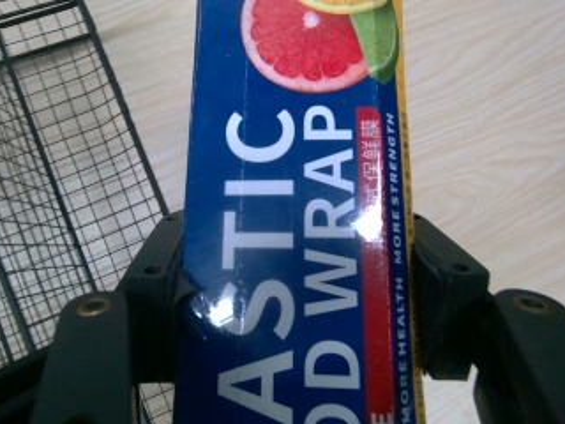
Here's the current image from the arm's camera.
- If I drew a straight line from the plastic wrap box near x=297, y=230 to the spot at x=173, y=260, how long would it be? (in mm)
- The distance is about 27 mm.
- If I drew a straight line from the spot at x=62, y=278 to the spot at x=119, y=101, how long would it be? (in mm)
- The distance is about 160 mm.
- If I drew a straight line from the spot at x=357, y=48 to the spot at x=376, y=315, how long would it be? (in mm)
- The distance is about 59 mm.
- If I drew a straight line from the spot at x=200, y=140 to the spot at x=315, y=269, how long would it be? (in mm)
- The distance is about 37 mm.
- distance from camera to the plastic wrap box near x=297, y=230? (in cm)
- The depth is 8.0 cm.
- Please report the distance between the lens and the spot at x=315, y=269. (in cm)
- 7.8 cm or so.
